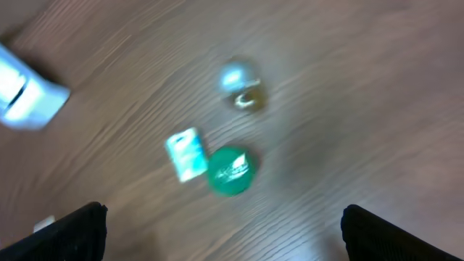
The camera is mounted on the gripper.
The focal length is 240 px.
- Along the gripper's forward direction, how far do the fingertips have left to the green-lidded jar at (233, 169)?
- about 0.19 meters
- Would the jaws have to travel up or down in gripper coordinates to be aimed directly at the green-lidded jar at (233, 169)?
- down
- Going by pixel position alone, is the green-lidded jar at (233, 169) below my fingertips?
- no
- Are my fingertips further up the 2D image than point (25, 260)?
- yes
